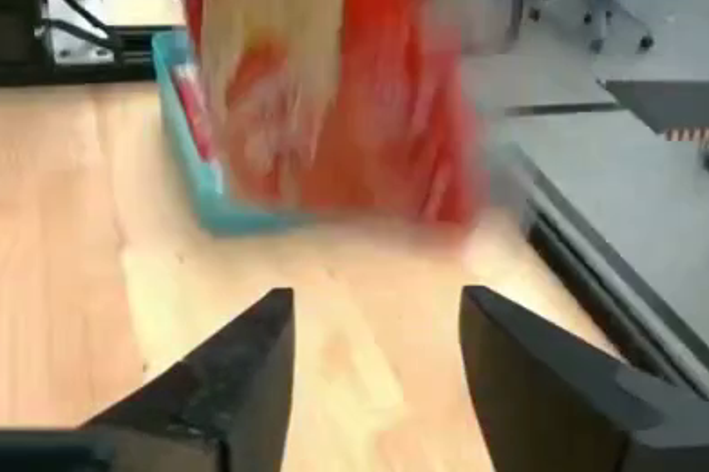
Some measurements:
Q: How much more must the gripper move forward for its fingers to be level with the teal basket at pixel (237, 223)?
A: ~28.0 cm.
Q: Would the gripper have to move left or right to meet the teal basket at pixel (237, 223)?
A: Left.
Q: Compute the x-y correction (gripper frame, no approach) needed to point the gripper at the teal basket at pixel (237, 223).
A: Left 6.8 cm / down 9.5 cm.
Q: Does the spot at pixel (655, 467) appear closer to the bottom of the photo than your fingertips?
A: Yes.
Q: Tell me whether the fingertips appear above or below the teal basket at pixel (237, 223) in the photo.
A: Below.
